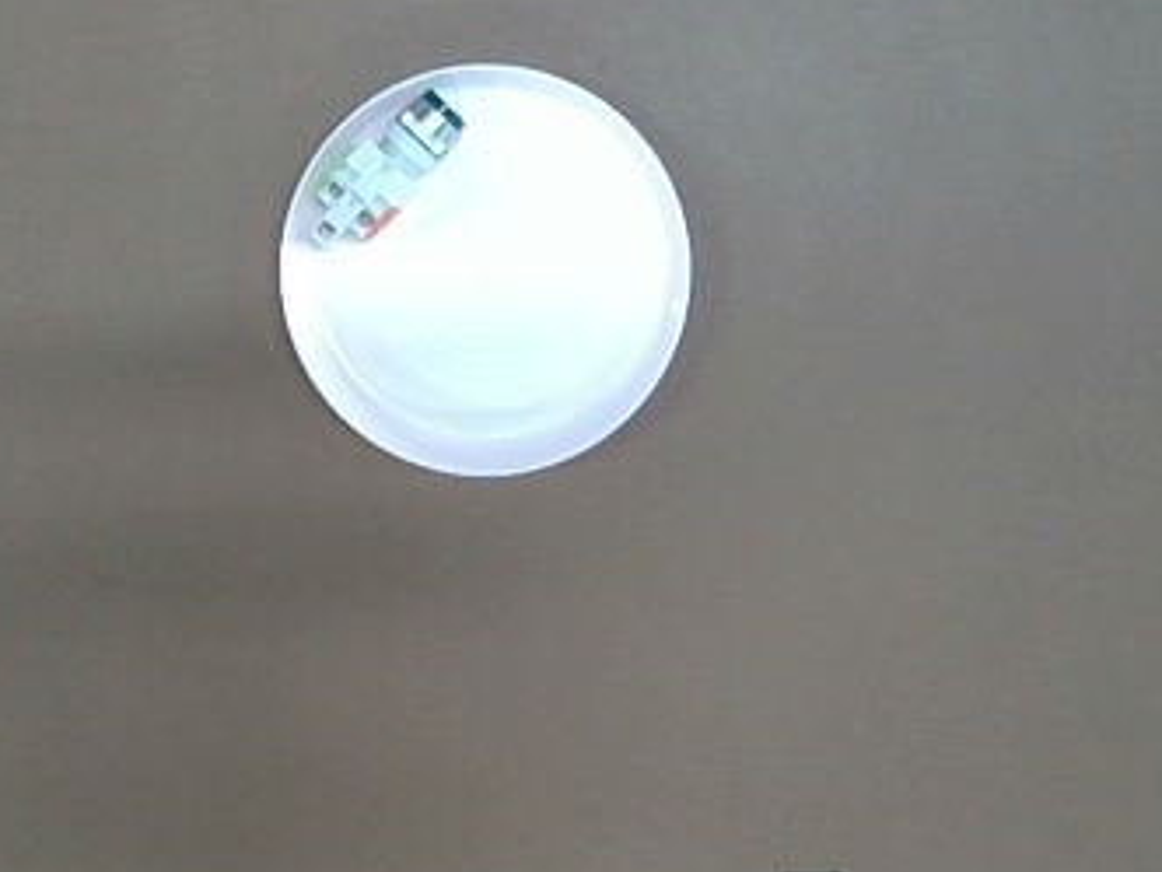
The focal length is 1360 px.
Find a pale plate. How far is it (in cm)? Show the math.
Location: (498, 341)
Edges: (484, 64), (484, 478)
Size in pixels = 478 − 64 = 414 px
Real size ≈ 18.7 cm
Distance from the camera = focal length × real size / size in pixels = 1360 × 18.7 / 414 = 61.4 cm
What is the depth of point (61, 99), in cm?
62.0
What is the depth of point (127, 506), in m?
0.652
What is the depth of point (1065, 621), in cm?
64.4
